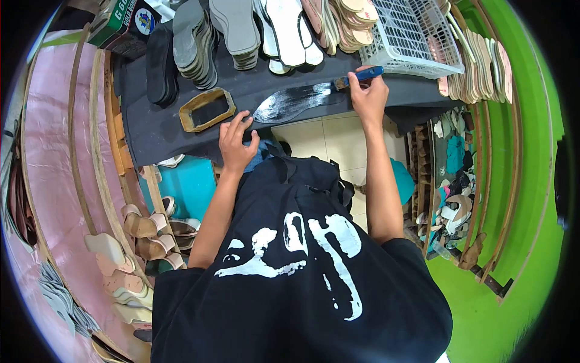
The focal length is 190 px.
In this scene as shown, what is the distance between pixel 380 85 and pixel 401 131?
108.1cm

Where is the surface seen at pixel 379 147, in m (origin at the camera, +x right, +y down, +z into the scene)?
(0.196, -0.072, 0.347)

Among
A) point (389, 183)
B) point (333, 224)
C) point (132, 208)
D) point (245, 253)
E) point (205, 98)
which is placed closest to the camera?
point (245, 253)

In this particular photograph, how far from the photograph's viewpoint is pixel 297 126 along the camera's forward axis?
1.245 metres

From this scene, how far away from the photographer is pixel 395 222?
0.334 metres

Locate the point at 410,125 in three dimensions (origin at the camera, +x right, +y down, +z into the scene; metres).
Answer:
(0.829, -0.371, 0.981)

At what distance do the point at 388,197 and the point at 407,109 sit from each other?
916 mm

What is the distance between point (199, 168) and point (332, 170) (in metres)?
0.551

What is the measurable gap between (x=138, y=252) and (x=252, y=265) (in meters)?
0.510

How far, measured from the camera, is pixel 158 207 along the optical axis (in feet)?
1.726

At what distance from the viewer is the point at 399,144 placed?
1.311 m

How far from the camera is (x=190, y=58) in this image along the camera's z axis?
0.927 feet

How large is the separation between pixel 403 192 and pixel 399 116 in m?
0.517

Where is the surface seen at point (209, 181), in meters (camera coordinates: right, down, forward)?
(-0.322, -0.002, 0.751)

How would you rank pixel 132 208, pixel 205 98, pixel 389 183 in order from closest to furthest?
pixel 389 183
pixel 205 98
pixel 132 208

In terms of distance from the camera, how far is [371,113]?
1.088 ft

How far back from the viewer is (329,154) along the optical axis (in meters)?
1.305

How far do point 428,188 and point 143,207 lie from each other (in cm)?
176.4

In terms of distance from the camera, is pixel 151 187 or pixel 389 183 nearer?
pixel 389 183

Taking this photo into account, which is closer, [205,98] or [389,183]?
[389,183]

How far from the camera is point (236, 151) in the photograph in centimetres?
42.7

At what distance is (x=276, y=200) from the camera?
0.354 metres
